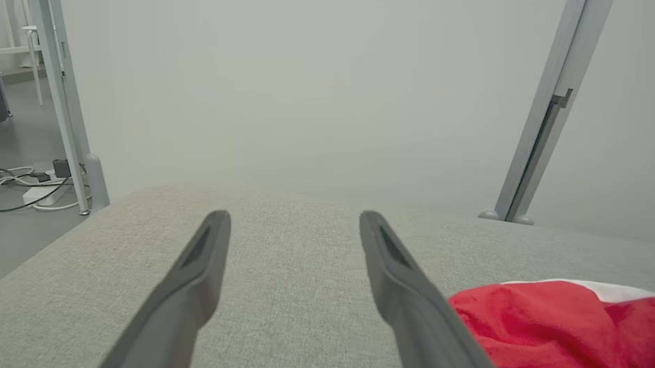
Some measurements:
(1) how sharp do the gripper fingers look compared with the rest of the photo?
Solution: the gripper fingers look a bit blurry, while the rest is fairly clear.
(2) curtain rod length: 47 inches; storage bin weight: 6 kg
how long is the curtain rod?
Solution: 47 inches
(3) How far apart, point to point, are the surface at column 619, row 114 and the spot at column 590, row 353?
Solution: 61.1 centimetres
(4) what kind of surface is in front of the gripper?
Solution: it's a light grey, fabric-like surface with a woven texture.
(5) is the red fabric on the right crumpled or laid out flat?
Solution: crumpled
